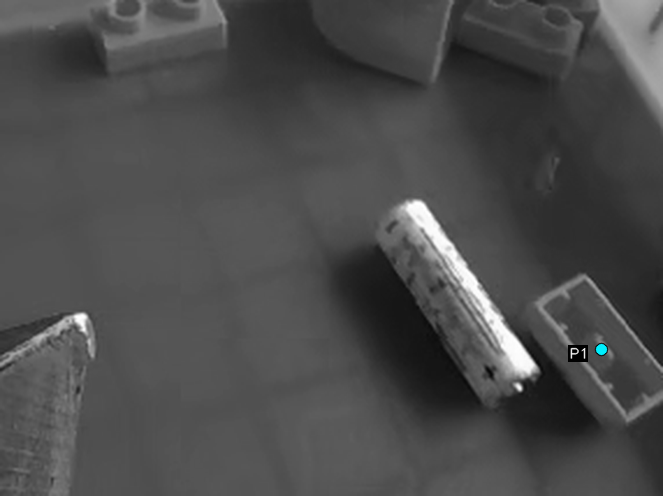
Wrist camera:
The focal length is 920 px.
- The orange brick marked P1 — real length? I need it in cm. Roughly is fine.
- 3 centimeters
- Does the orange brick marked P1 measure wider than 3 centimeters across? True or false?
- false
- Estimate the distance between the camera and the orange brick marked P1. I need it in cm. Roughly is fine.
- 18 centimeters
